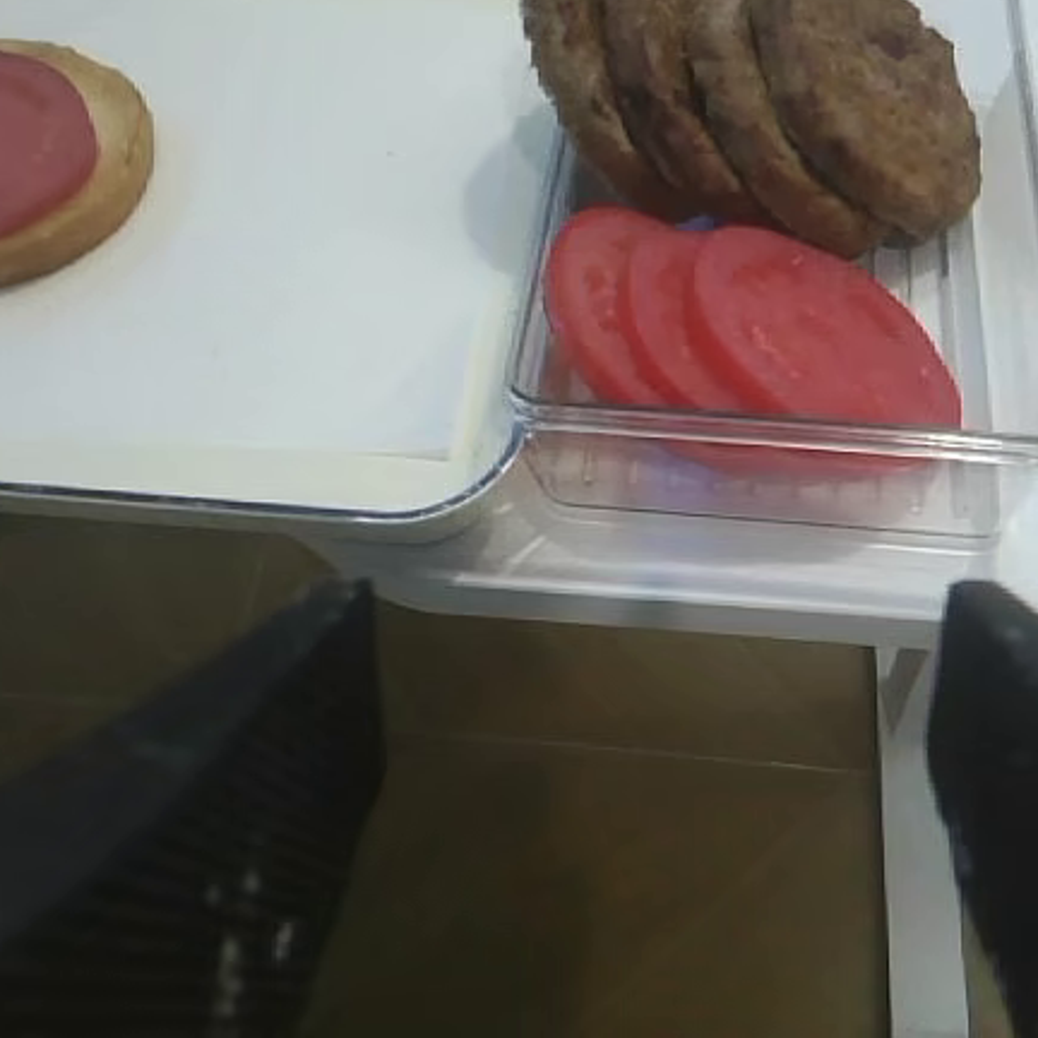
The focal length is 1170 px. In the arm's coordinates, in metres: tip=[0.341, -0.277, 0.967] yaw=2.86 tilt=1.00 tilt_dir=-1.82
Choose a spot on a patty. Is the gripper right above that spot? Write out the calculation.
Patty: pixel (873, 102)
Going straight down, the gripper lands at: (687, 968)
Offset right in the picture ≈ 0.058 m
Offset up in the picture ≈ 0.222 m
Picture right, in the arm's axes = (cos(yaw), sin(yaw)) = (cos(2.86), sin(2.86)) = (-0.961, 0.278)
Picture up, in the arm's axes = (-sin(yaw), cos(yaw)) = (-0.278, -0.961)
Move = offset right × picture right + offset up × picture up = 0.058 × (-0.961, 0.278) + 0.222 × (-0.278, -0.961) = (-0.117, -0.197) m
Goal = tip + move = (0.341, -0.277) + (-0.117, -0.197) = (0.224, -0.474) m
Length of the move = √((-0.117)² + (-0.197)²) = 0.229 m
Lined up (within 0.02 m)? 0.229 ≥ 0.02, so no
